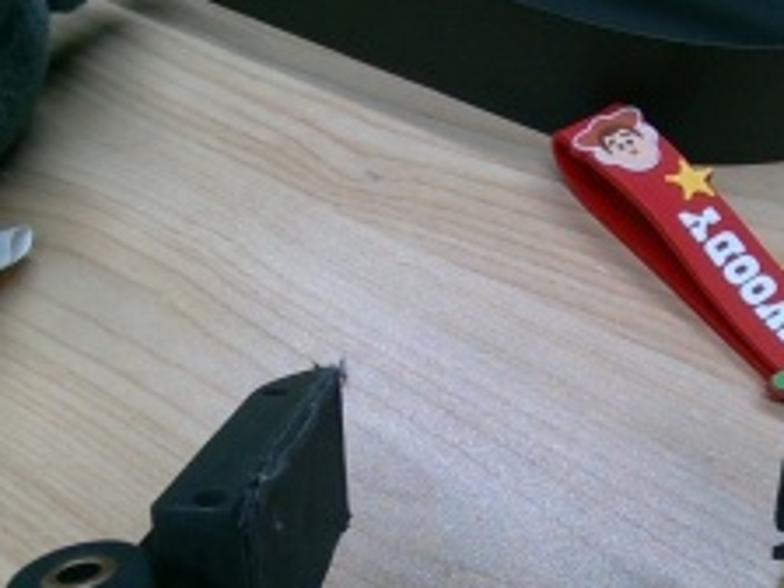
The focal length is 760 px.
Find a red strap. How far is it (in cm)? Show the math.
Pixel: (642, 187)
Opposite edges: (711, 327), (776, 263)
Apparent span = sqrt((776 - 711)**2 + (327 - 263)**2) = 91 px
Real span ~ 1.7 cm
Depth = focal length * real span / apparent span = 760 * 1.7 / 91 = 14.2 cm
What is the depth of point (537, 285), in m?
0.155
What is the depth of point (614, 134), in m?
0.158
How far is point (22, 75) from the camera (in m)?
0.152
